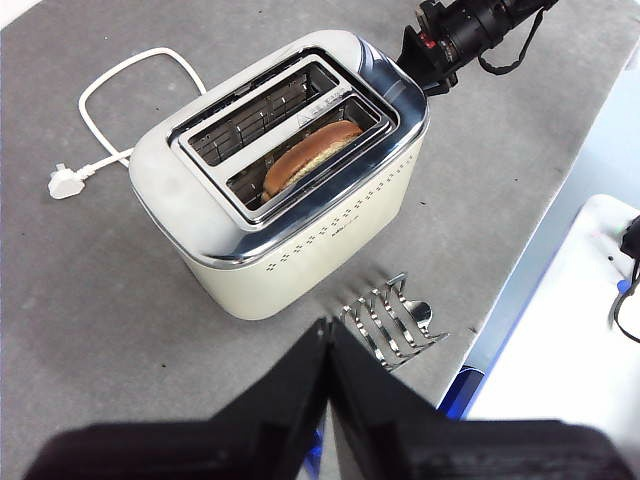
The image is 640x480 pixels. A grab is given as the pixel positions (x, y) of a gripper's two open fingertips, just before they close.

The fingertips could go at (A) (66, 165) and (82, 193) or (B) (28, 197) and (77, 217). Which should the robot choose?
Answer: A

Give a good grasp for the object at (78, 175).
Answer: [[38, 197], [111, 165]]

